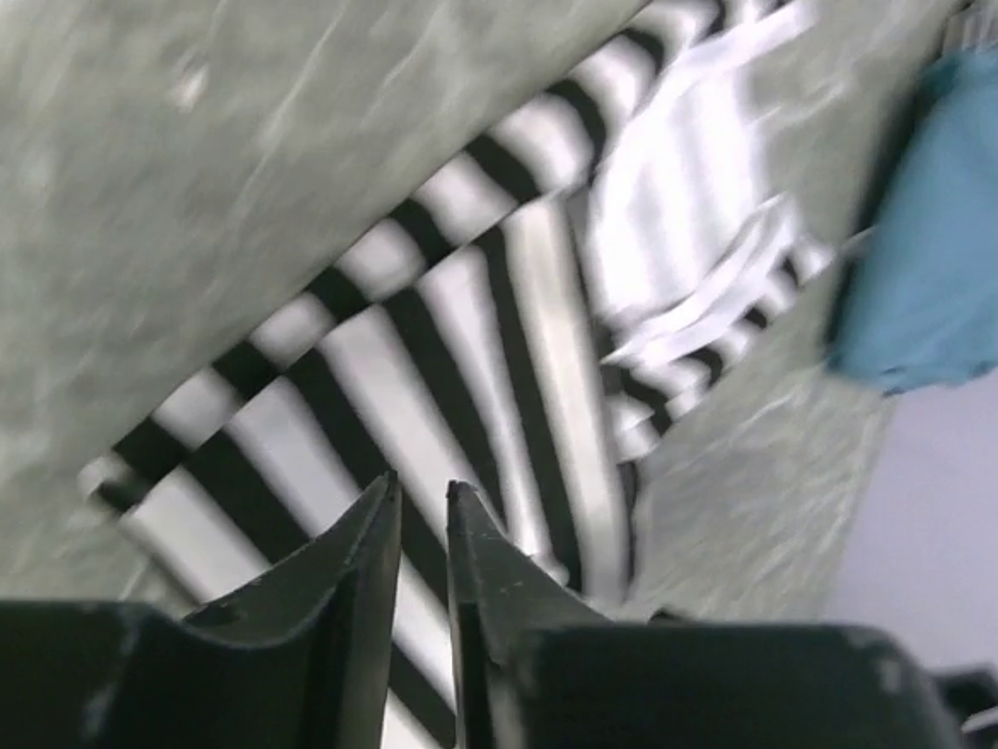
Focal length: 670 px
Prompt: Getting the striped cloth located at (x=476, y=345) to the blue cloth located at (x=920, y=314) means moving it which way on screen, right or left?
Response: right

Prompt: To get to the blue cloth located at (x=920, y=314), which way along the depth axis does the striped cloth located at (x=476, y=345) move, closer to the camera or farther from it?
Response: farther

